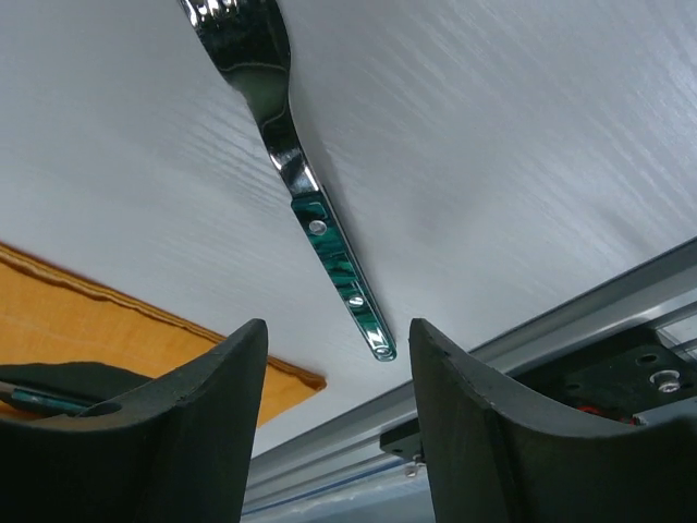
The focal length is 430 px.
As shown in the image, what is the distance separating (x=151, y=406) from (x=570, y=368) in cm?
21.7

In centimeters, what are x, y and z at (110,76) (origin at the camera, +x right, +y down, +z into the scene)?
(-6.9, -5.5, 12.2)

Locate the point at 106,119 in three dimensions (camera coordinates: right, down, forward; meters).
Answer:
(-0.076, -0.046, 0.133)

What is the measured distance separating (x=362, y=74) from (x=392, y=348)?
0.14 m

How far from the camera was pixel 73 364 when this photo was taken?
9.94 inches

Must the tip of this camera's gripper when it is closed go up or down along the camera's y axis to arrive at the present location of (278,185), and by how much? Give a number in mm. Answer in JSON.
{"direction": "up", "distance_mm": 48}

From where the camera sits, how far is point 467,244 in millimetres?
166

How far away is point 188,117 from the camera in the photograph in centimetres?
13.1

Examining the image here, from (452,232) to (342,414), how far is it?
193mm

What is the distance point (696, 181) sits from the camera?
14.0 cm

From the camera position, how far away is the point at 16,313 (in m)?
0.21

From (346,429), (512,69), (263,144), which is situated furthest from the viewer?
(346,429)

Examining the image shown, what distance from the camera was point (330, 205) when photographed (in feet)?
0.48

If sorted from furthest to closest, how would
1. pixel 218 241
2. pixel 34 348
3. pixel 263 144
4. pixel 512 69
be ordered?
pixel 34 348 > pixel 218 241 > pixel 263 144 > pixel 512 69

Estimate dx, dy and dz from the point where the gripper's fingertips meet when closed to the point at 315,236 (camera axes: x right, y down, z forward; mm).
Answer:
(-8, -30, 3)

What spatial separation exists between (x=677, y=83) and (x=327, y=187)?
10.6cm

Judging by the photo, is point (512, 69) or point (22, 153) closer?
point (512, 69)

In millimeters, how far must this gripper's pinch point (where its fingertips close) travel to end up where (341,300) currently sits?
49

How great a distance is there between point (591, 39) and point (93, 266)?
0.20 meters

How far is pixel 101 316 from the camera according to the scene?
0.21 metres

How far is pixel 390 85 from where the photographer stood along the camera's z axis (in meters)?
0.12

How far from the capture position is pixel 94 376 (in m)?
0.26

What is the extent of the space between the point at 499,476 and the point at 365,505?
456 millimetres

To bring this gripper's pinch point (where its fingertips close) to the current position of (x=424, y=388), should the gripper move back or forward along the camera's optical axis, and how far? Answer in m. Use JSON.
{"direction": "back", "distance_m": 0.025}

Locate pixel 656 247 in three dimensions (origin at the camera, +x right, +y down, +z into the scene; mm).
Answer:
(119, -7, 163)

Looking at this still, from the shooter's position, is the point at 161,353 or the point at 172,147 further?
the point at 161,353

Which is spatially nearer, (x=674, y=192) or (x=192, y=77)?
(x=192, y=77)
